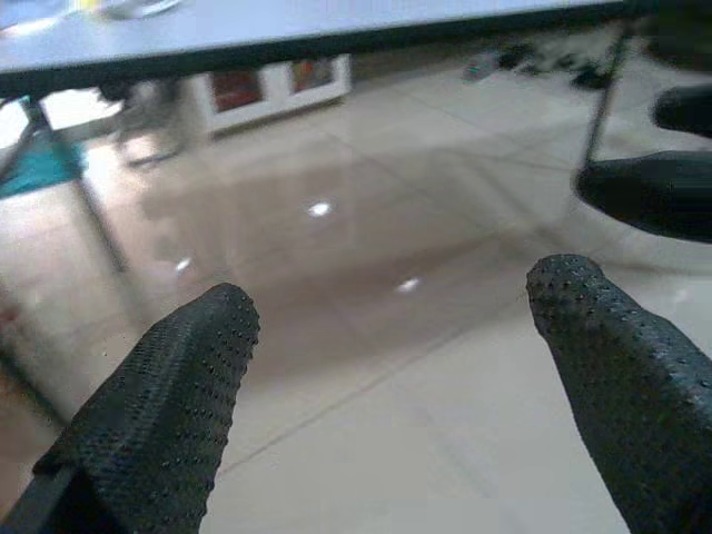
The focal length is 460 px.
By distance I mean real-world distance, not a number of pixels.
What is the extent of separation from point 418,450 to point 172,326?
81.4 cm

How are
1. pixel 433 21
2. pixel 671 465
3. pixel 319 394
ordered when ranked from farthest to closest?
pixel 319 394, pixel 433 21, pixel 671 465

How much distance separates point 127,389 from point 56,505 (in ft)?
0.067

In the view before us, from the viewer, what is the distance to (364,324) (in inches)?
40.03

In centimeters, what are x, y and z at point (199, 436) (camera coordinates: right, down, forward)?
(-2.5, 2.6, 6.9)

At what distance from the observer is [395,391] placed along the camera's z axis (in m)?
0.895

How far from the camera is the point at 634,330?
7.2cm

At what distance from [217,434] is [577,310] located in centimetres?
6.9

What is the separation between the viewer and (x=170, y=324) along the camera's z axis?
3.12 inches

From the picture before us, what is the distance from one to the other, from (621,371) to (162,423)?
0.069m

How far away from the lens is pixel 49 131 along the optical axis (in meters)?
0.924

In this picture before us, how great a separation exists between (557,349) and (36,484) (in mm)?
92

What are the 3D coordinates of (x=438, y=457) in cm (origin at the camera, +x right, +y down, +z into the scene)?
(13.6, 34.3, 80.2)

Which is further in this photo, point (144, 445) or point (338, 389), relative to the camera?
point (338, 389)

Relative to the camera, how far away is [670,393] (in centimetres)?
6.1

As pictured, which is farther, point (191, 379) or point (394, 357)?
point (394, 357)

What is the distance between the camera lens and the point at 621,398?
0.069m

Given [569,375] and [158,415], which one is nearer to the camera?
[158,415]

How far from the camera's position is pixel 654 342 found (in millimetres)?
69

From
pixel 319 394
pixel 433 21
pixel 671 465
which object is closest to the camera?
pixel 671 465

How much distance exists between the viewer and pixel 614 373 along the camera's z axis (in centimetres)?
7.2

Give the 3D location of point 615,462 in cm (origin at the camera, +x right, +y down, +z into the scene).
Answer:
(3.9, 3.1, 7.0)
